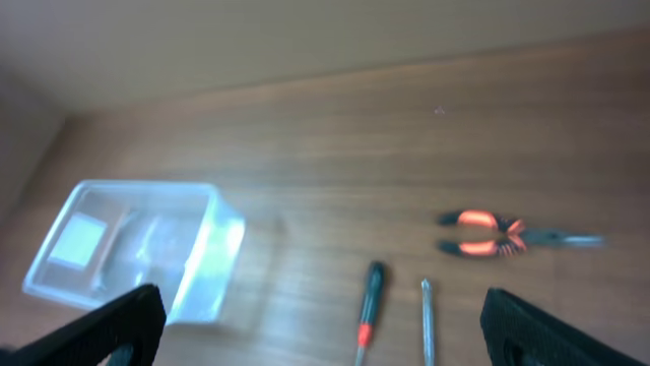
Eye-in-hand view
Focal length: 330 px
For this photo, is pixel (401, 45) or the L-shaped wrench at pixel (427, 323) closer to the camera?
A. the L-shaped wrench at pixel (427, 323)
B. pixel (401, 45)
A
For this photo, is pixel (443, 289) or pixel (113, 44) closer to the camera?
A. pixel (113, 44)
B. pixel (443, 289)
B
For this photo, is pixel (379, 46) or pixel (480, 282) closer to the camera?
A. pixel (480, 282)
B. pixel (379, 46)
A
Checking: how far is pixel (288, 110) from my camera right now?
A. 15 cm
B. 24 cm
C. 61 cm
D. 39 cm
C
